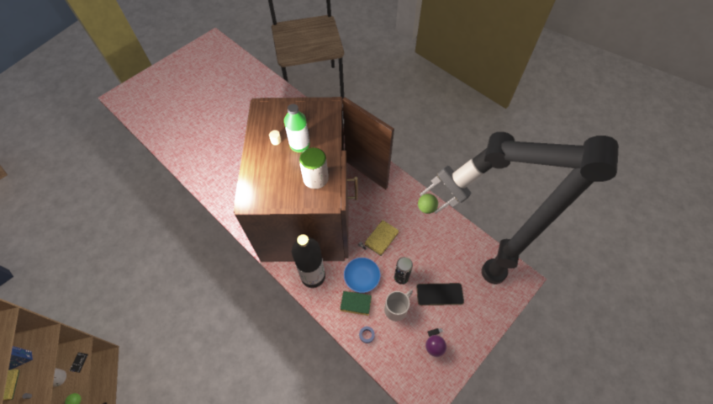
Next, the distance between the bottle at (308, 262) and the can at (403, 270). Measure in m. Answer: 0.31 metres
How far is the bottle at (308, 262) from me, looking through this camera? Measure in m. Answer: 1.27 metres
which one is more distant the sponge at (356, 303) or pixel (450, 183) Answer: The sponge at (356, 303)
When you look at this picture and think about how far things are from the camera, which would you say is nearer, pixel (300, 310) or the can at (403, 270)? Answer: The can at (403, 270)
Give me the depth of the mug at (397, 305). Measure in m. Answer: 1.44 metres
